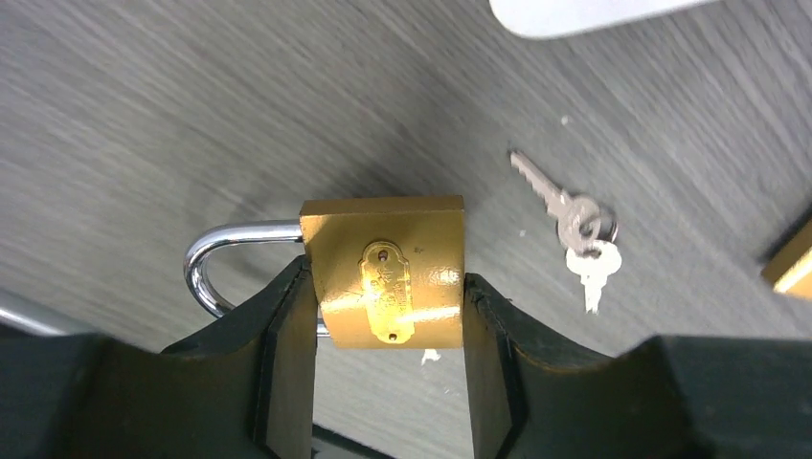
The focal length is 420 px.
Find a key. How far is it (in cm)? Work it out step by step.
Location: (596, 263)
Edge pixels: (581, 282), (621, 265)
Apparent span = √((621 − 581)² + (282 − 265)²) = 43 px
True span ≈ 1.6 cm
Depth = focal length × true span ÷ apparent span = 420 × 1.6 ÷ 43 = 15.6 cm
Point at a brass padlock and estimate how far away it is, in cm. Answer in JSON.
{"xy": [384, 244], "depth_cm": 12.7}
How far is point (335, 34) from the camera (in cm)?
11.7
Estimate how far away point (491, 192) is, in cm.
14.7
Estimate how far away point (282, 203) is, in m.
0.15
